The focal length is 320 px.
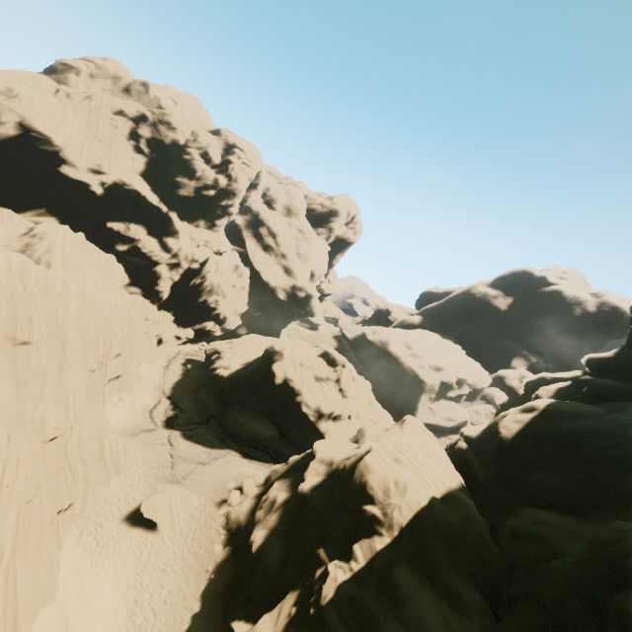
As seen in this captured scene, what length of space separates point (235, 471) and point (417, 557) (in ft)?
61.1

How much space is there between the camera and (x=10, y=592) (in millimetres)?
14523

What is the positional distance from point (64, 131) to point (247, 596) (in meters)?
56.7

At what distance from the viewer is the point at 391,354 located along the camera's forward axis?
72.2 meters

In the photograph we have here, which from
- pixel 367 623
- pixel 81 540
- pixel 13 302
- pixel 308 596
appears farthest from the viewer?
pixel 13 302

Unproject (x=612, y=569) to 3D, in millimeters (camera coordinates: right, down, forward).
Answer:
(11034, 9418, 11750)

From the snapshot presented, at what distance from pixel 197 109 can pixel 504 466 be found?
279 ft

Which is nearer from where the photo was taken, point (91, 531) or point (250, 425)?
point (91, 531)

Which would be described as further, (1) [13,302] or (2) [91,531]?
(1) [13,302]

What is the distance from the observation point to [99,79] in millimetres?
50406

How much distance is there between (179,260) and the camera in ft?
169

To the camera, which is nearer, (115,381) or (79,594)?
(79,594)

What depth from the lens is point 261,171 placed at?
65875 mm

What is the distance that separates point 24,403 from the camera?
66.6ft

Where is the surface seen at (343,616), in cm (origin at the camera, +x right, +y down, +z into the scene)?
(131, 1450, 1523)

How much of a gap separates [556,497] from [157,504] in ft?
91.7

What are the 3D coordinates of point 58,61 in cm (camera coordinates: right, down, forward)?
(-3841, -3797, 4719)

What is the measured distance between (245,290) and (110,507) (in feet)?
160

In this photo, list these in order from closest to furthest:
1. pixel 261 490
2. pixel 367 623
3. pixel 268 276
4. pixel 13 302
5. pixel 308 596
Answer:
pixel 367 623 → pixel 308 596 → pixel 13 302 → pixel 261 490 → pixel 268 276

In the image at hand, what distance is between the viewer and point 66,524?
67.4ft

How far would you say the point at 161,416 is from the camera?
35.2 m

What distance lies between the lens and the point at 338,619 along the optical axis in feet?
49.5

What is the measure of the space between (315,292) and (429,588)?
206ft
